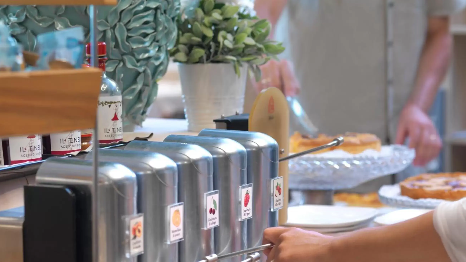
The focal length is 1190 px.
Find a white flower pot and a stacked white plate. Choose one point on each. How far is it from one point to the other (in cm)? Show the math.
White flower pot: pixel (211, 92), depth ≈ 250.4 cm
Stacked white plate: pixel (329, 218), depth ≈ 260.2 cm
Gap in the image plane ≈ 36.9 cm
Depth gap = 260.2 − 250.4 = 9.8 cm
Distance = √(gap in the image plane² + depth gap²) = √(36.9² + 9.8²) = 38.2 cm
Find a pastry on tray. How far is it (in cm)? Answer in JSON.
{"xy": [347, 145], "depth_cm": 300.6}
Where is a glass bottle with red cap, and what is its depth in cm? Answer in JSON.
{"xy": [104, 105], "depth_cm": 214.4}
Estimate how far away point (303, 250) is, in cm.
198.1
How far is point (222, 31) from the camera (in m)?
2.47
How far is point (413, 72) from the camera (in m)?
3.98
